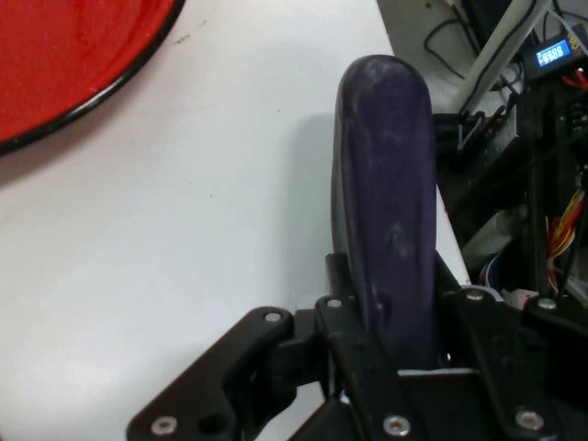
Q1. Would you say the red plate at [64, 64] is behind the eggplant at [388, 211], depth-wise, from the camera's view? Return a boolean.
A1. true

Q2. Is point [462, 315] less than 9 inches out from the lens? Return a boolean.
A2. true

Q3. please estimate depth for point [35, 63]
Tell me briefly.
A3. About 9.6 inches from the camera.

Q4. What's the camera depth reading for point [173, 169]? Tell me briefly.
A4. Around 9.4 inches.

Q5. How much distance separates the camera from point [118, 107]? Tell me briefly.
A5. Close to 9.7 inches.

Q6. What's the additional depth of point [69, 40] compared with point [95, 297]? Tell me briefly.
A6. My estimate is 1.5 inches.

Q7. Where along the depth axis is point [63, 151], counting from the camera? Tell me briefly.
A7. Looks like 9.3 inches.

